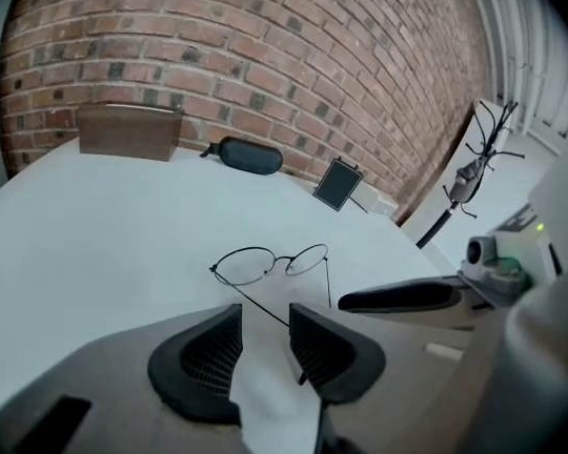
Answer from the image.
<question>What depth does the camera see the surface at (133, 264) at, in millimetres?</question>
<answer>107 millimetres.</answer>
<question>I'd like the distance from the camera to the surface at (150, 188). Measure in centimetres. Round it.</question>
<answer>18 centimetres.</answer>
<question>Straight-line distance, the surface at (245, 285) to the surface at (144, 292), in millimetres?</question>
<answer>95 millimetres.</answer>
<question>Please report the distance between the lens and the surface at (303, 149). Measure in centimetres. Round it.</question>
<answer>49 centimetres.</answer>
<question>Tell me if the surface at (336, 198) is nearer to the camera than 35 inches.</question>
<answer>Yep.</answer>
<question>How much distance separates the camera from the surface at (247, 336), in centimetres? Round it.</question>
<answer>12 centimetres.</answer>
